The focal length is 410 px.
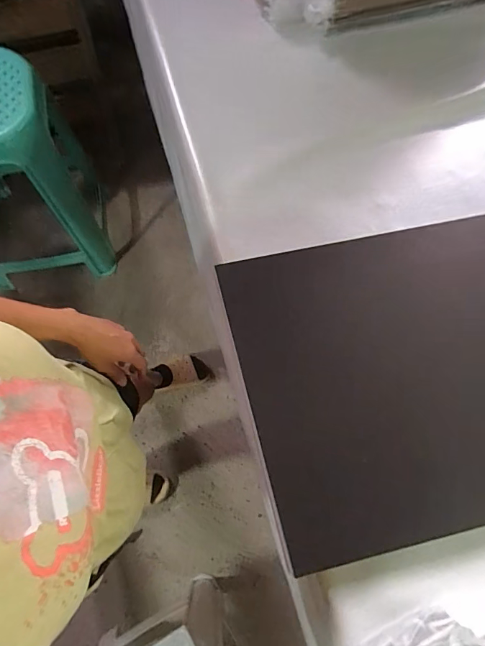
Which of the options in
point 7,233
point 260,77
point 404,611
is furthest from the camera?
point 7,233

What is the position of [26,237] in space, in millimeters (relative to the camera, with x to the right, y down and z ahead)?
(-809, -315, 1491)

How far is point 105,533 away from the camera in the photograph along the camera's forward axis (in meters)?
0.416

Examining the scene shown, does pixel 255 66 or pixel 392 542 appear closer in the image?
pixel 392 542

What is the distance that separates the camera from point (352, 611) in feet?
1.478

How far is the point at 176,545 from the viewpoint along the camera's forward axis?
1152 mm

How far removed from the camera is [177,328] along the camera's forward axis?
1369 mm

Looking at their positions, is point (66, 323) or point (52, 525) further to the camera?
point (66, 323)

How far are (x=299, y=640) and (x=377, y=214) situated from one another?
1.080 m

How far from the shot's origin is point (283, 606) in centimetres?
109.9

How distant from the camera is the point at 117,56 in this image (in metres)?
1.219

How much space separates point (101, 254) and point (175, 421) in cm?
58.2

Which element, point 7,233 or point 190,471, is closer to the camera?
point 190,471

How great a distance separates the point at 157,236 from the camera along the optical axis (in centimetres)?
144.7

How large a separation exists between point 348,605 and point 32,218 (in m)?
1.511

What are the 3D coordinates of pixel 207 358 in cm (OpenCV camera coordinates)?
(-12.3, 12.3, 135.5)

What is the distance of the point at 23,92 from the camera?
0.889 metres

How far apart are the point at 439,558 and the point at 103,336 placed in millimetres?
484

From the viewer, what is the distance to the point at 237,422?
1269mm

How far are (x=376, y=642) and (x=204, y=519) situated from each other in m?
0.827

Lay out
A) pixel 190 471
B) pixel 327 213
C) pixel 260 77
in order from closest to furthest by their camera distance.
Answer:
pixel 327 213 → pixel 260 77 → pixel 190 471

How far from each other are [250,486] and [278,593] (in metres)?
0.293

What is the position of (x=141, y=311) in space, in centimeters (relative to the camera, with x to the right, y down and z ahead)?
(-35.1, -3.6, 138.5)
